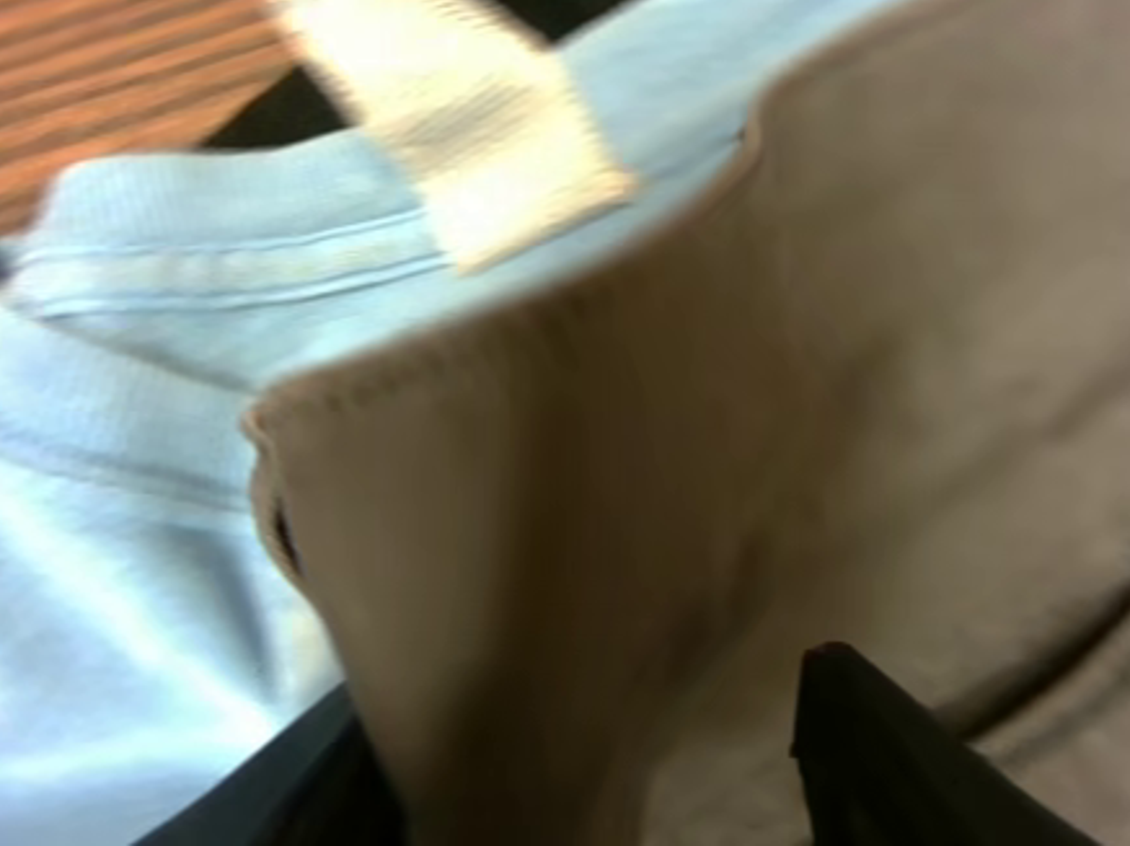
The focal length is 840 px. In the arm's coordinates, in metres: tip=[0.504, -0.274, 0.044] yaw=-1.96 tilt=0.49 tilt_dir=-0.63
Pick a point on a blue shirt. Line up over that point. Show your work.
Blue shirt: at (63, 650)
Going straight down, the gripper lands at: (589, 619)
Error right in the image: about -0.072 m
Error up in the image: about -0.001 m
Image right, in the arm's axes = (cos(yaw), sin(yaw)) = (cos(-1.96), sin(-1.96)) = (-0.379, -0.925)
Image up, in the arm's axes = (-sin(yaw), cos(yaw)) = (0.925, -0.379)
Move = error right * image right + error up * image up = -0.072 * (-0.379, -0.925) + (-0.001) * (0.925, -0.379) = (0.026, 0.067) m
Target = tip + move = (0.504, -0.274) + (0.026, 0.067) = (0.530, -0.207) m
Distance to move = sqrt(0.026^2 + 0.067^2) = 0.072 m
Already lined up (within 0.02 m)? 0.072 >= 0.02, so no
